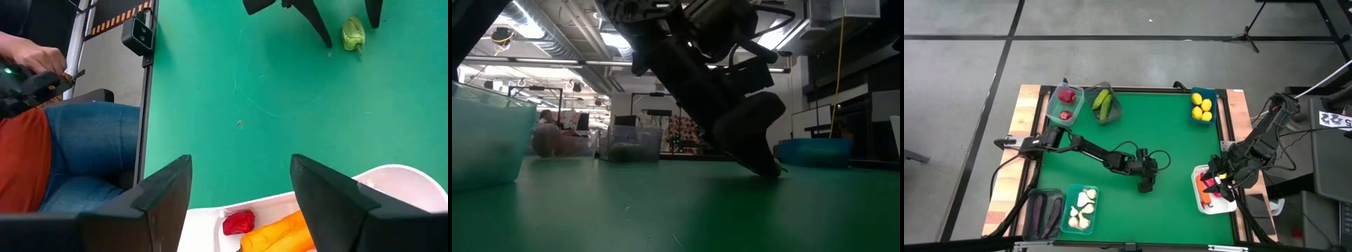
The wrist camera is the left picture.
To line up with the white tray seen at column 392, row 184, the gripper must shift right.
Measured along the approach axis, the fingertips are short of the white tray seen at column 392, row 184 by 0.036 metres.
